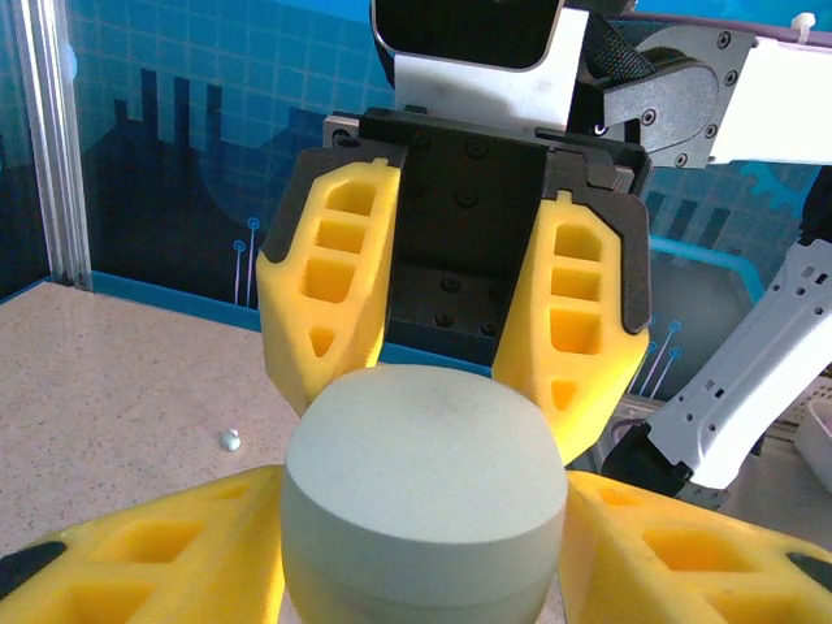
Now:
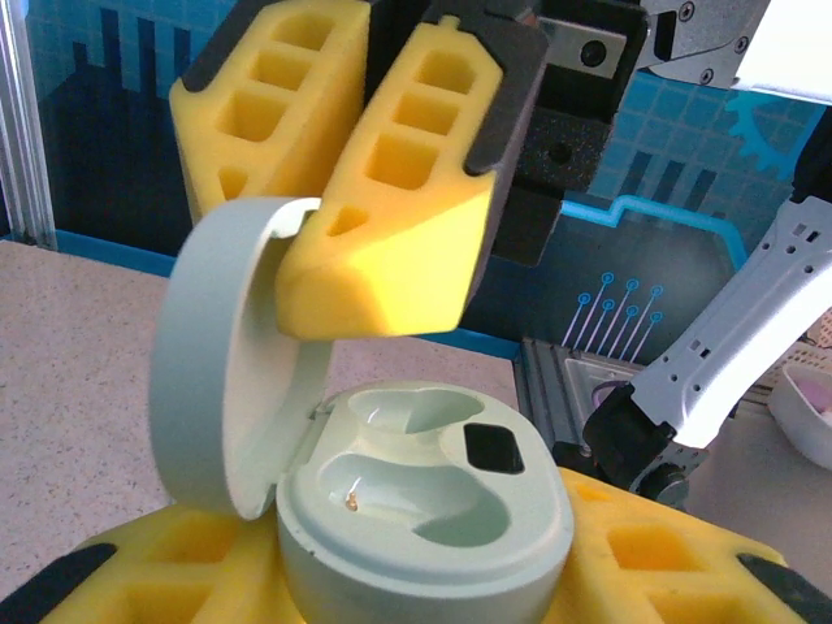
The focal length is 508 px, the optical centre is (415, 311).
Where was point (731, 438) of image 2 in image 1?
[756, 474]
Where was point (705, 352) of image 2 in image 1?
[719, 393]
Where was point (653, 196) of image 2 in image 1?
[667, 234]
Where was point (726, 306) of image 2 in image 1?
[740, 346]
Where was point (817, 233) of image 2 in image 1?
[825, 275]
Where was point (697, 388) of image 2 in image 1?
[712, 427]
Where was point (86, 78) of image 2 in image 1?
[125, 132]
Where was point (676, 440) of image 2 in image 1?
[693, 480]
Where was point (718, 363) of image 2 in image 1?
[732, 403]
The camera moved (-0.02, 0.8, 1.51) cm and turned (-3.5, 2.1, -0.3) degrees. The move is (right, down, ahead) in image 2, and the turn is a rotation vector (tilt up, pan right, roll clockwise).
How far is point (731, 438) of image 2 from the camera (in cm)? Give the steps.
In image 1: (756, 474)
Lens distortion: small
Without the rotation = (756, 474) rotated by (3.5, -2.1, 0.3) degrees = (723, 439)
Disparity in x = 723 - 731 = -8 px, too small to triangulate
Estimated depth ~ 66.9 cm
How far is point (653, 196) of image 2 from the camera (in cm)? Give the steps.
In image 1: (667, 234)
Lens distortion: small
Without the rotation = (667, 234) rotated by (3.5, -2.1, 0.3) degrees = (647, 205)
Disparity in y = 205 - 196 = 9 px, too small to triangulate
Estimated depth ~ 64.1 cm
